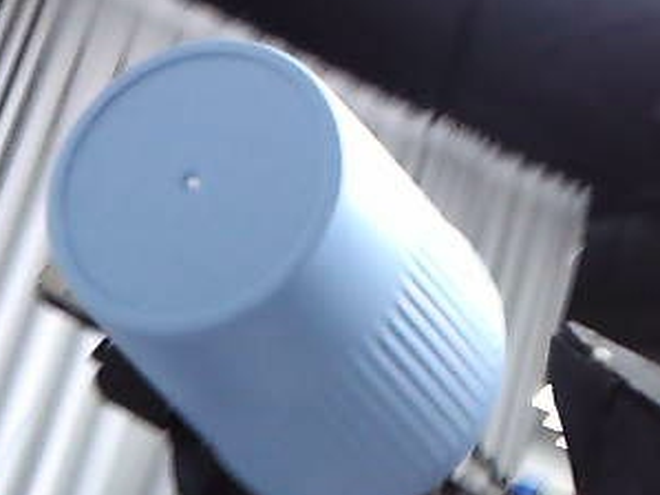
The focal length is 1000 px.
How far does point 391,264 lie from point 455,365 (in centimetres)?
3.0

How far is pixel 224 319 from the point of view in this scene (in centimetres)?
20.1

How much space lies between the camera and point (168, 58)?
9.03 inches

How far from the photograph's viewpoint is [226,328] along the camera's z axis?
0.202 m

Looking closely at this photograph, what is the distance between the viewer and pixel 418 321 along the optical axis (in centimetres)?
22.3

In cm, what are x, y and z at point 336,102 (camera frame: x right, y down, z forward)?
(0.2, -3.1, 21.5)

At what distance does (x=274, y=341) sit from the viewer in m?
0.206

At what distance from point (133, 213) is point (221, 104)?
31 millimetres

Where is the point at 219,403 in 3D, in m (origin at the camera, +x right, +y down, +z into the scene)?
(-0.024, 0.034, 0.219)

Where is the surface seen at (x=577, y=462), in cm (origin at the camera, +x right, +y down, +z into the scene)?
(3.0, 2.6, 13.1)

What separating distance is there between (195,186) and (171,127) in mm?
18

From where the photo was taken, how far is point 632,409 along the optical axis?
11.6 centimetres

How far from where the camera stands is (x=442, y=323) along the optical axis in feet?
0.750

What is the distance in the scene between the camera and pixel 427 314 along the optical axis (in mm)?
225

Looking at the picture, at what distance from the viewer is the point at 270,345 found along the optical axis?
207 millimetres
